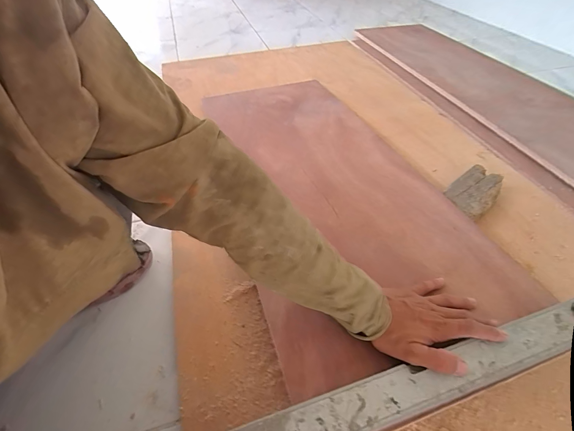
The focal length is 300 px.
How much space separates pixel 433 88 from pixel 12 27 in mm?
1270

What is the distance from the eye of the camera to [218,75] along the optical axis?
4.354ft

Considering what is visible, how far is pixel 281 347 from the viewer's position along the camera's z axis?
0.408 m

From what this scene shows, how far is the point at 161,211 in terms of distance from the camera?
0.266m

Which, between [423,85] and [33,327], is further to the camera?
[423,85]

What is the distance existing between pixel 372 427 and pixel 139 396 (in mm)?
324

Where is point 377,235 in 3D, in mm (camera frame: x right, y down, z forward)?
(162, 35, 537)

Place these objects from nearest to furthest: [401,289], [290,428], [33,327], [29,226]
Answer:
[29,226]
[33,327]
[290,428]
[401,289]

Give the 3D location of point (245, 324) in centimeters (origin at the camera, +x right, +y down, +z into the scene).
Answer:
(-6.7, 17.5, 48.5)

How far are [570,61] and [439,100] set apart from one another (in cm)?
81.8

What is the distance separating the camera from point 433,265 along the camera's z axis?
48.3cm

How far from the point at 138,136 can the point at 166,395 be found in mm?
390

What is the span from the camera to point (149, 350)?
47.5 cm

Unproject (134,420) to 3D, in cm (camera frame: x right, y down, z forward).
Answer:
(-20.8, 28.0, 41.2)

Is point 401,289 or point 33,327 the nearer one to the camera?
point 33,327

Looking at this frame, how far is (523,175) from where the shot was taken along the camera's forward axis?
2.485ft

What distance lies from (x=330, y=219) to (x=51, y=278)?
0.422 meters

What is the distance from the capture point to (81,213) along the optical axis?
0.216 metres

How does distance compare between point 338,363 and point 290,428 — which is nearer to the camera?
point 290,428

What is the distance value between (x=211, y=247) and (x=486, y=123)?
888 mm

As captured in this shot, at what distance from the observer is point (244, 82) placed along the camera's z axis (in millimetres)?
1251

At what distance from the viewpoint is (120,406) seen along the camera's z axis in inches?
16.62

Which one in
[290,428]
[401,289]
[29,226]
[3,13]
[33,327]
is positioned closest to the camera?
[3,13]
